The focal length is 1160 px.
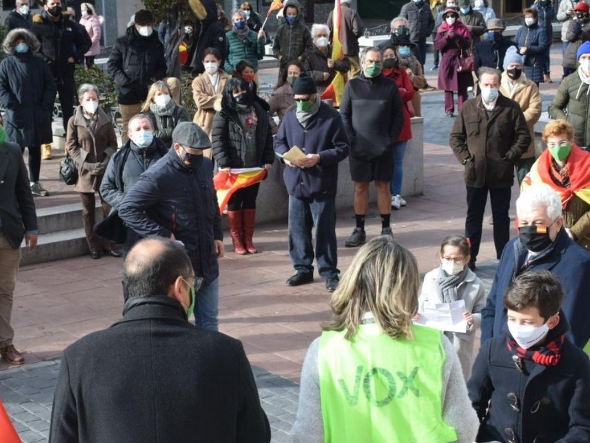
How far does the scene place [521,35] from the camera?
2153 centimetres

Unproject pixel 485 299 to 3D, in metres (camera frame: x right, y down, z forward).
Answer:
(1.12, 0.46, 6.94)

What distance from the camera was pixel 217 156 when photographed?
10690mm

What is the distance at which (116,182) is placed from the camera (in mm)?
8467

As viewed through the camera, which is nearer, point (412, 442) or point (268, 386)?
point (412, 442)

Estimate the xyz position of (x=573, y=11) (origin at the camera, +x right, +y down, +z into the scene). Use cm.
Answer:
(497, -374, 2102)

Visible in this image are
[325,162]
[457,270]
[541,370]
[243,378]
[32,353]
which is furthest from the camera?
[325,162]

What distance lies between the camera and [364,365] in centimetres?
384

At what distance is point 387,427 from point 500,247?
6.57 m

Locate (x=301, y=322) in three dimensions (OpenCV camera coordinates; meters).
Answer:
(0.05, 0.79, 9.08)

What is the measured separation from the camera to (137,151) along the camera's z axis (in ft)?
27.8

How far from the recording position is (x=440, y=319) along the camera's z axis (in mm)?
6597

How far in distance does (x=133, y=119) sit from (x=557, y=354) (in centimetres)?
476

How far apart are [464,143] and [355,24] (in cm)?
879

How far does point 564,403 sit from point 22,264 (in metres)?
7.06

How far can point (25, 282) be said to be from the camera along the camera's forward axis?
1015 cm

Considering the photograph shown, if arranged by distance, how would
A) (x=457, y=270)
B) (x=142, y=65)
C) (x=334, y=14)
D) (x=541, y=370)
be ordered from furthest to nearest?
(x=334, y=14)
(x=142, y=65)
(x=457, y=270)
(x=541, y=370)

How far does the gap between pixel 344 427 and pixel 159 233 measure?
146 inches

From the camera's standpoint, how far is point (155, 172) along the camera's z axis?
295 inches

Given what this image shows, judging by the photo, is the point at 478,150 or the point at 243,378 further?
the point at 478,150

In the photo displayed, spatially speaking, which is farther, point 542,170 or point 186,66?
point 186,66

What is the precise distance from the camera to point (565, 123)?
856 centimetres

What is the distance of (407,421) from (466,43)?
53.3ft
